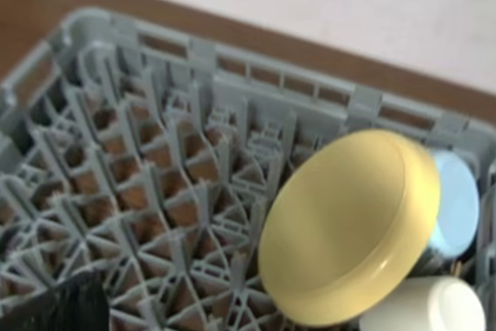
Moving the yellow plate at (352, 218) the least distance sideways to touch a side border, which border, right or left, would it touch?
A. left
B. right
B. right
If the yellow plate at (352, 218) must end up exactly halfway across the photo, which way does it travel, right or left?
A. left
B. right
A. left
Should someone behind the camera, looking the same way, grab the cup with their left or right hand to avoid reaching across their body?
A. right
B. left
A. right
